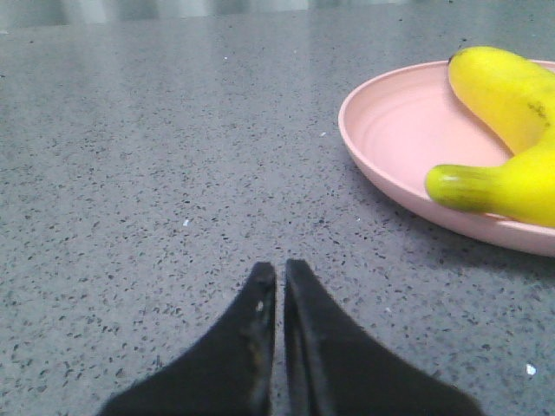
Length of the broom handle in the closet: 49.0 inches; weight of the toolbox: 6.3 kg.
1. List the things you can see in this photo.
A pink plate, yellow banana-like fruit, a speckled grey countertop and the dark gripper tips are in view.
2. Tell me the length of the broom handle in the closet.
The broom handle in the closet is 49.0 inches long.
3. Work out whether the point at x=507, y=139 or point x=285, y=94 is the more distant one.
Point x=285, y=94
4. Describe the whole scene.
A speckled grey countertop fills most of the view. On the right, a pink plate holds yellow fruit that looks like bananas and is cut off by the edge of the photo. The dark tips of a gripper reach in from the bottom.
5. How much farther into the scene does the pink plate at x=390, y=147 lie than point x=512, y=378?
~12.3 cm
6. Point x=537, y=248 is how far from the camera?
~16.8 cm
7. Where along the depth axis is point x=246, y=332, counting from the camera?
~7.6 cm
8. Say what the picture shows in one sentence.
The picture shows a pink plate of yellow, banana-like fruit on a speckled grey counter, with a dark gripper in the foreground.
